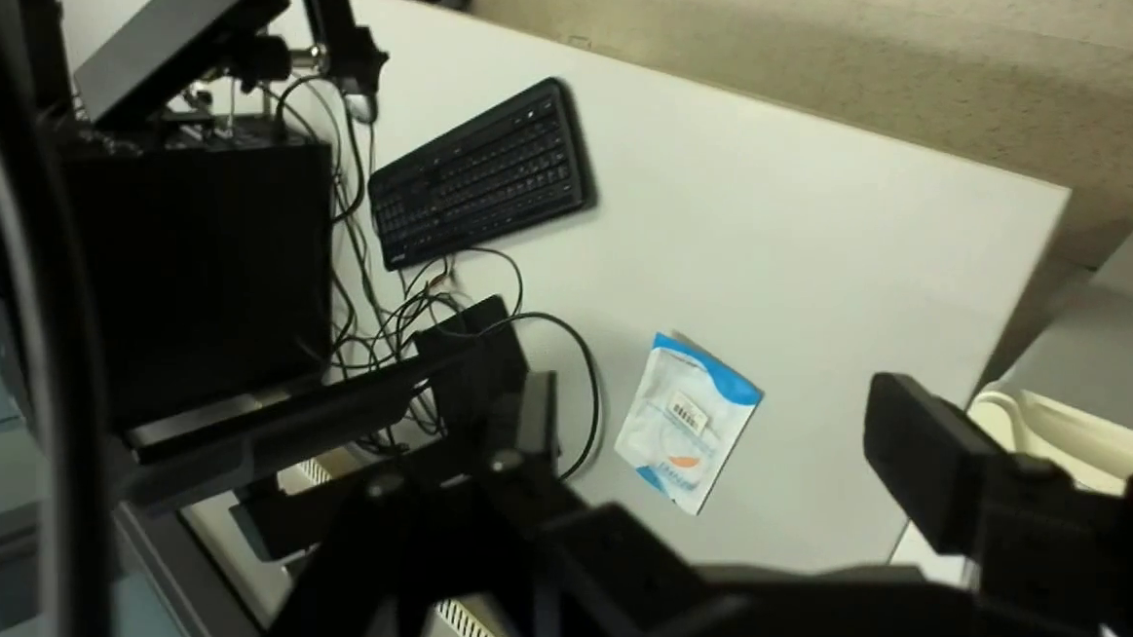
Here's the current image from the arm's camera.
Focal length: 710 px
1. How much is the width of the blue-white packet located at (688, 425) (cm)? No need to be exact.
Looks like 13cm.
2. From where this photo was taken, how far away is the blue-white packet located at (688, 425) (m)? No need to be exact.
Roughly 0.81m from the viewpoint.
